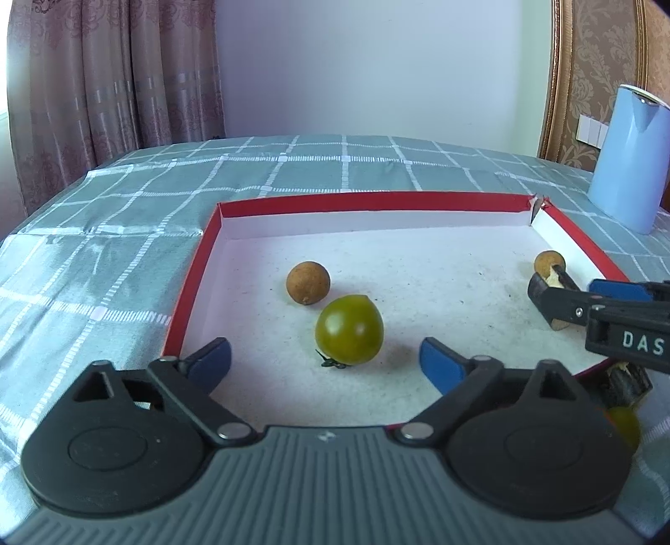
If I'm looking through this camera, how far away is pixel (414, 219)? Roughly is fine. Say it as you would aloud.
two hundred sixty-eight millimetres
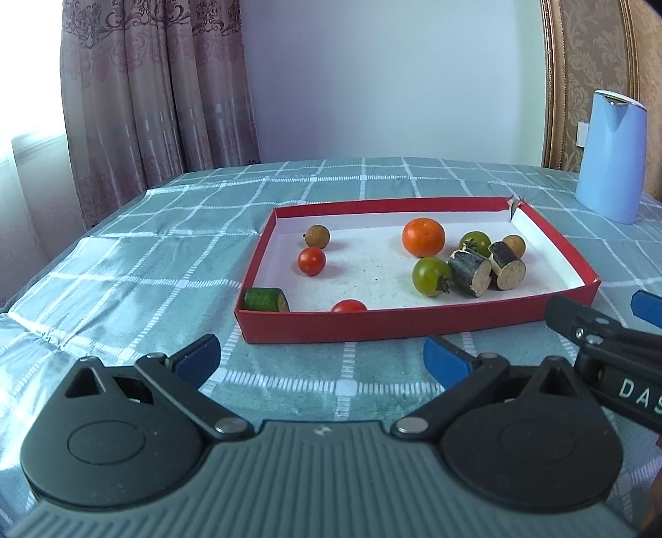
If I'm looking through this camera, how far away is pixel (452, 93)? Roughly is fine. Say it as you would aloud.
nine hundred forty millimetres
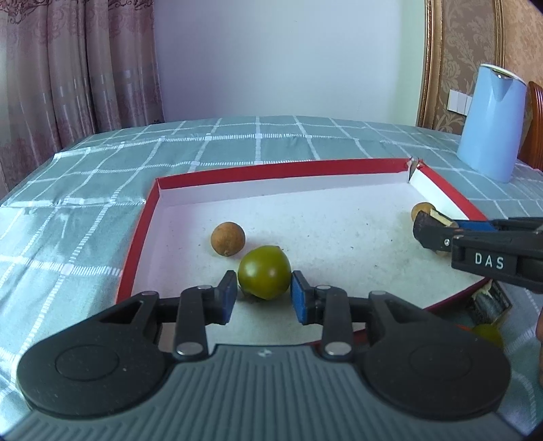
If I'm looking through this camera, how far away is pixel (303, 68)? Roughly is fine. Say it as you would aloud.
nine hundred thirty-five millimetres
